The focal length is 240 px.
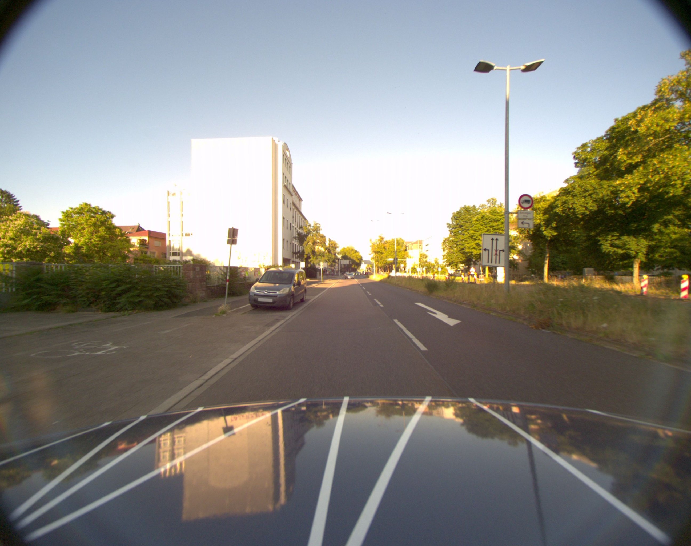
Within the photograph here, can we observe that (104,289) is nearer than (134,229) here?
Yes

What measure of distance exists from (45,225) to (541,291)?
74637 millimetres

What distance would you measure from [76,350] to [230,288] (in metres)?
9.16

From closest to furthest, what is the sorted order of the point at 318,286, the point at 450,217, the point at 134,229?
the point at 318,286 < the point at 450,217 < the point at 134,229

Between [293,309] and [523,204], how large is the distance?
10163mm

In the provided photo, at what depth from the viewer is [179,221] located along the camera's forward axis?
45.3 metres

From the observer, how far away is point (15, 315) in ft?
26.8

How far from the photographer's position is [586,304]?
599 cm

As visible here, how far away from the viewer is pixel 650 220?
17250 millimetres

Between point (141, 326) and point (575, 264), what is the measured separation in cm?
4361

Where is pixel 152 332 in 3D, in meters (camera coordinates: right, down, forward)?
(-5.31, 1.55, 6.62)

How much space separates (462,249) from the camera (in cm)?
5322

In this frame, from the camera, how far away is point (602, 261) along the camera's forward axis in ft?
84.6

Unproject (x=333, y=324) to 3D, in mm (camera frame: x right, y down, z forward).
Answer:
(-420, 1580, 7887)

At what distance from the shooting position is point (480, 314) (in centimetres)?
883

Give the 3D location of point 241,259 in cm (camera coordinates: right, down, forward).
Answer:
(-1600, -252, 3694)

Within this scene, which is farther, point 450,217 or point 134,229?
point 134,229

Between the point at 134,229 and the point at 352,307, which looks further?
the point at 134,229

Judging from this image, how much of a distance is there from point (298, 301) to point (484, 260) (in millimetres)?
9265

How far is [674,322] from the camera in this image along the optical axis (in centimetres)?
529

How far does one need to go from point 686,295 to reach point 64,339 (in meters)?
30.6

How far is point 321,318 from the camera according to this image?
906cm

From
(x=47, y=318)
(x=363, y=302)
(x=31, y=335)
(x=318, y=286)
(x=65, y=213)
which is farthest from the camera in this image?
(x=65, y=213)
